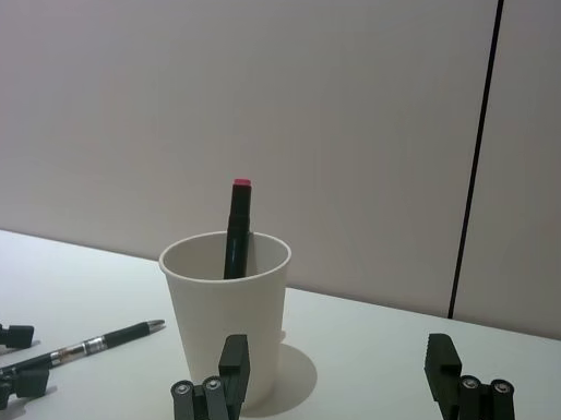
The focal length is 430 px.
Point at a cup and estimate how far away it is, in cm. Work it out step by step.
Pixel: (227, 312)
Edges: (174, 312), (282, 324)
Size in pixels = √((282 - 174)² + (324 - 312)²) = 109 px
Actual size ≈ 7.1 cm
Distance from the camera = focal length × actual size / size in pixels = 430 × 7.1 / 109 = 28.0 cm
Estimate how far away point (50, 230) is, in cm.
61.2
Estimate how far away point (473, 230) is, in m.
0.40
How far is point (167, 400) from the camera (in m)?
0.32
